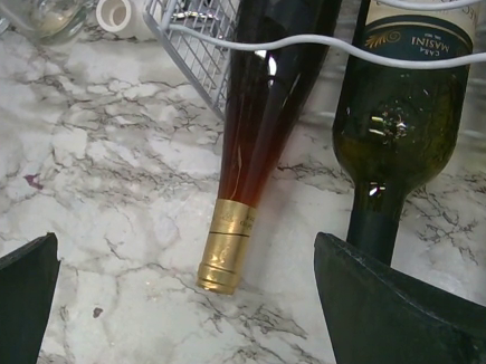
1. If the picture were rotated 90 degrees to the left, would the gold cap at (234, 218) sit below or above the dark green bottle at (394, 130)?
Below
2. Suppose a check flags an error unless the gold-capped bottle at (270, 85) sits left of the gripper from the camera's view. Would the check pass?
No
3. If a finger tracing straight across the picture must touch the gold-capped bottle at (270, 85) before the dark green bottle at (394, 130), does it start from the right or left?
Left
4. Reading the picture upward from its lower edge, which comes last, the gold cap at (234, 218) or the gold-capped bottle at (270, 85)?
The gold-capped bottle
